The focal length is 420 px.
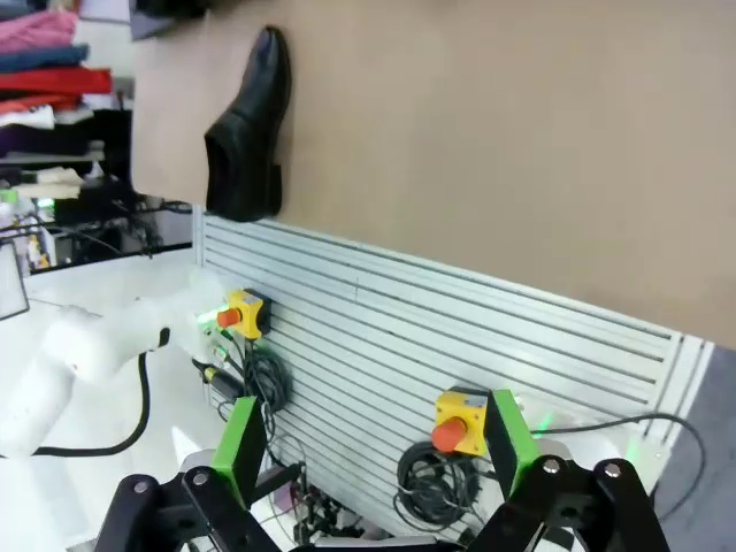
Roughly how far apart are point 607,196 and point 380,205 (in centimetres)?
24.3

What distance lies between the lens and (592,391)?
1.565 feet

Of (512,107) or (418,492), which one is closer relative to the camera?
(512,107)

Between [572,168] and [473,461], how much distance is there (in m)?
0.464

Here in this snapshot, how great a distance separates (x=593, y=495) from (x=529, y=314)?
1.508ft

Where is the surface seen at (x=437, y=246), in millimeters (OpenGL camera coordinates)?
(73, 39, -429)

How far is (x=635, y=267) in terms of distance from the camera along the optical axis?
0.310m

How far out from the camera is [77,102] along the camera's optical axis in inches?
56.17

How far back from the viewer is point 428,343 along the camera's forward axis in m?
0.625

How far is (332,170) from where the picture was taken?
1.611 feet

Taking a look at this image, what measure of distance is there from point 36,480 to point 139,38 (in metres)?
1.816

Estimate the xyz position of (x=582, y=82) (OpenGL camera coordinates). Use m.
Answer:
(0.188, 0.177, -0.301)

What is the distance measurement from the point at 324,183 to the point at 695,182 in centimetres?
40.6

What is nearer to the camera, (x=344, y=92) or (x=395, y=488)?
(x=344, y=92)

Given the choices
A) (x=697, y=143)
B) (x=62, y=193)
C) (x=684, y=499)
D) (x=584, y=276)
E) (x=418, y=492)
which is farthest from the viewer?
(x=62, y=193)

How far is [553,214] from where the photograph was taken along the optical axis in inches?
13.68

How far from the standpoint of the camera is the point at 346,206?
0.490m

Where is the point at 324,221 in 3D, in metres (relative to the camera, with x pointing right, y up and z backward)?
(-0.053, 0.079, -0.517)

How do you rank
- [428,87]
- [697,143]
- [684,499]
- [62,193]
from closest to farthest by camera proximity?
[697,143] → [428,87] → [684,499] → [62,193]

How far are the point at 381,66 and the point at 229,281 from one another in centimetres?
64.3

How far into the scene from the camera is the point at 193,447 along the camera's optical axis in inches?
42.94

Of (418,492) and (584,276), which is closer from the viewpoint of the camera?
(584,276)

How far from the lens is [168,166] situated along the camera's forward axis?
742mm
